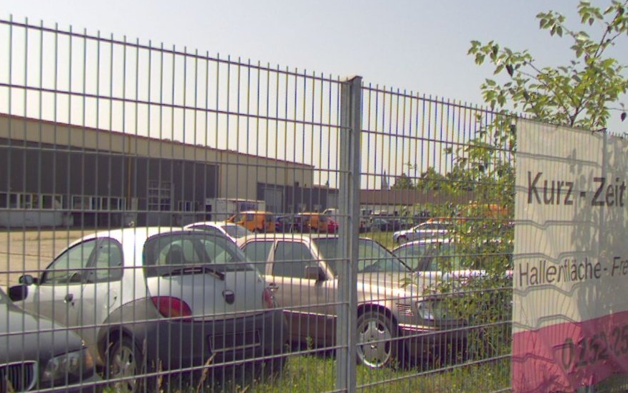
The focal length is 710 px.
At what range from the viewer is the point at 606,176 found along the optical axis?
512cm

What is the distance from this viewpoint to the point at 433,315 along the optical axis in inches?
264

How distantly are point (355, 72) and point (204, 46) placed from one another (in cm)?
86

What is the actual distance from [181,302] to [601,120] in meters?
3.48

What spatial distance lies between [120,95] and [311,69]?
940 mm

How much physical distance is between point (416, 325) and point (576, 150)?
8.13 feet

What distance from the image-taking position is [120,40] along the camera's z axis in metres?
2.59

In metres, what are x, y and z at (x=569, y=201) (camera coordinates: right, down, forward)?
(1.68, 0.03, 4.81)

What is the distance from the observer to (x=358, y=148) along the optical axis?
338 centimetres

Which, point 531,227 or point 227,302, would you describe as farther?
point 227,302

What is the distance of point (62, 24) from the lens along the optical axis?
2471 mm

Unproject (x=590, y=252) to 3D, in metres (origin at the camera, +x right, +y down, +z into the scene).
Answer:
(1.90, 0.38, 5.03)

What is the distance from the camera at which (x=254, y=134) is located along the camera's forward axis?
9.78 feet

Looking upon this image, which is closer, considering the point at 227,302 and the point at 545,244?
the point at 545,244

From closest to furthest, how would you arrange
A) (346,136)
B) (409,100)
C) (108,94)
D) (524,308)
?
1. (108,94)
2. (346,136)
3. (409,100)
4. (524,308)

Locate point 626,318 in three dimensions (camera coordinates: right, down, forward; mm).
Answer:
(2338, 886, 5462)

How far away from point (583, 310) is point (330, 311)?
310 cm

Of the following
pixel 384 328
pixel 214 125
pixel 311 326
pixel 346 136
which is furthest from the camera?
pixel 311 326

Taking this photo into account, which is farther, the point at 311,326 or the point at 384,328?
the point at 311,326

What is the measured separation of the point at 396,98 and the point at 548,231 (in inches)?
69.0

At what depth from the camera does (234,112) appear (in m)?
2.91

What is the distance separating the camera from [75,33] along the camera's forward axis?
8.15ft

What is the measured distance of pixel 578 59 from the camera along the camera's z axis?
589cm
